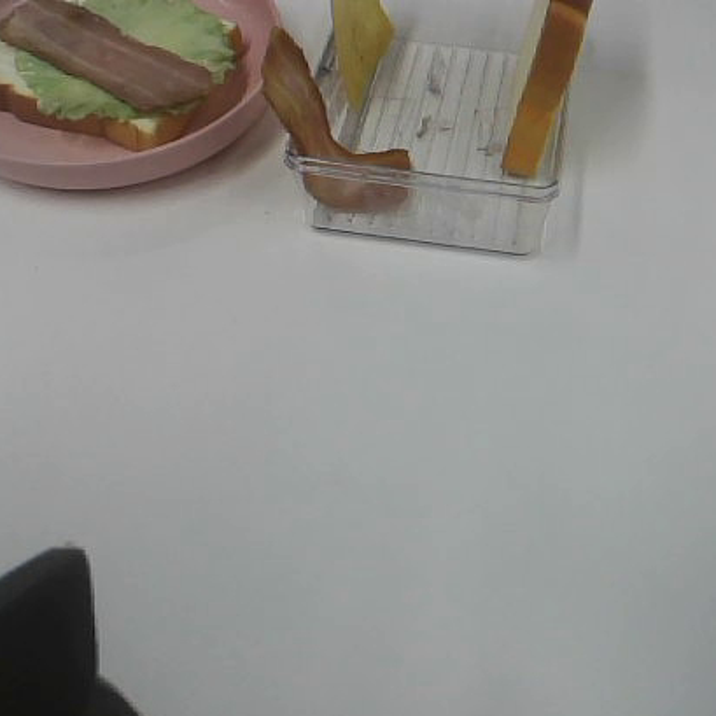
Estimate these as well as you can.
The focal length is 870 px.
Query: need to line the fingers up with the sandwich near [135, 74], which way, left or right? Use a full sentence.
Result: The sandwich near [135, 74] is positioned to the gripper's left.
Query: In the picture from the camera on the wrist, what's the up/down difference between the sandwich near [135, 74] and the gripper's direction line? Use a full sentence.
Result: In the gripper's frame, the sandwich near [135, 74] sits relative to its pointing line, up or down, at 6.1 centimetres up.
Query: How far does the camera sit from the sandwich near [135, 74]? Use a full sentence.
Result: From where the picture was taken, the sandwich near [135, 74] is about 47.4 centimetres away.
